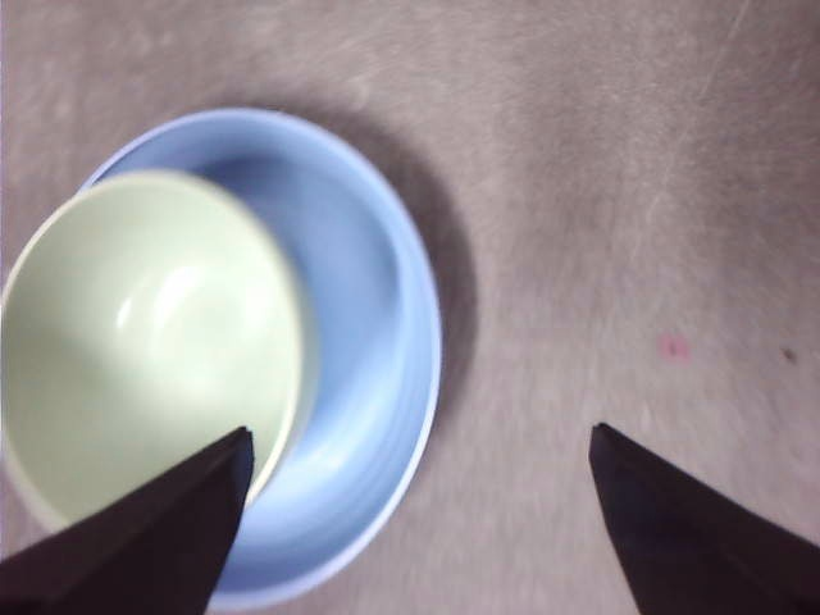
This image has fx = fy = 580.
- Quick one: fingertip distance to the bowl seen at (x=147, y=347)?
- I'd put it at 201 millimetres.
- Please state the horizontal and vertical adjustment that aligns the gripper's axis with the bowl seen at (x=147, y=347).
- You'd move 130 millimetres left and 47 millimetres down.
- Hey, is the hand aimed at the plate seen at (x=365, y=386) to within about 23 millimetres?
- Nope
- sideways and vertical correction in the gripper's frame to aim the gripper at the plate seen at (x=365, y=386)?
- It's 24 millimetres left and 47 millimetres down.
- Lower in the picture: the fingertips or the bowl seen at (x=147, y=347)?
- In the picture, the fingertips appear lower than the bowl seen at (x=147, y=347).
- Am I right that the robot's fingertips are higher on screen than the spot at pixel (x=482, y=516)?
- Yep.
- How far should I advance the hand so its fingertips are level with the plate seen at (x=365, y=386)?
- It's 110 millimetres.
